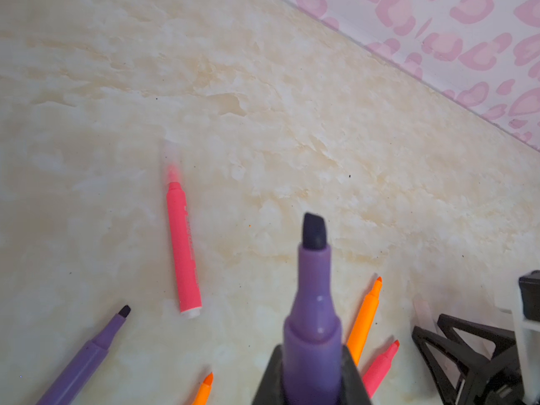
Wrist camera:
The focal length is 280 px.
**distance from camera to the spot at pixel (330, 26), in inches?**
roughly 18.8 inches

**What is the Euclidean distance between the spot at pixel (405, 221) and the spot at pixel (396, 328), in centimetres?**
roughly 12.8 centimetres

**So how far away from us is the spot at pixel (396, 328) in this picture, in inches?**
roughly 11.2 inches

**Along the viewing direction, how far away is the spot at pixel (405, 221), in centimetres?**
roughly 34.7 centimetres

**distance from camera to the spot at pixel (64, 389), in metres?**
roughly 0.187 metres

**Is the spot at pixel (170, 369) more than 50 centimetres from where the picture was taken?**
nope

